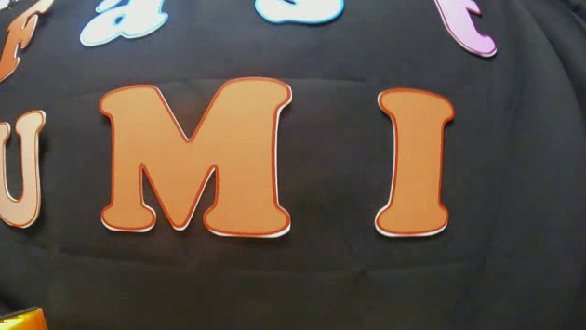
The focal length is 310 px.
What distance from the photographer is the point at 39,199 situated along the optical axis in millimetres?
507

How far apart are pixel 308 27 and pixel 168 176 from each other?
0.436 m

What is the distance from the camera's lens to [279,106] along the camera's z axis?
53.4cm

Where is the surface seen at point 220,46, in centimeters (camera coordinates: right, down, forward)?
(-13.0, -27.6, 54.8)

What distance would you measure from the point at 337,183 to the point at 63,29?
80.5 centimetres

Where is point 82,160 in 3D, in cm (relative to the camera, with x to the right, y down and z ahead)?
(-43.8, -2.9, 52.2)

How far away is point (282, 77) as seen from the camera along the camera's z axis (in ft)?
1.786

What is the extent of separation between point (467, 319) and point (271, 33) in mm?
838

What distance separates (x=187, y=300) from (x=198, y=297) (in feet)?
0.093

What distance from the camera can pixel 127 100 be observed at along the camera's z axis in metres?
0.531

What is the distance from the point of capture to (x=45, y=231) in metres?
0.503

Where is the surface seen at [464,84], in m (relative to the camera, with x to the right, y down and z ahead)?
(0.388, -0.217, 0.567)

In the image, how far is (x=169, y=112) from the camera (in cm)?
53.0

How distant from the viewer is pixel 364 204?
1.763 ft

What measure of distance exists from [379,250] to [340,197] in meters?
0.139

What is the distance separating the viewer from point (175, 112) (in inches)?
20.93

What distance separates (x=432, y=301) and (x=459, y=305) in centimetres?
8.8

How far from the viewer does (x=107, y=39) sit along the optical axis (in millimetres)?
549
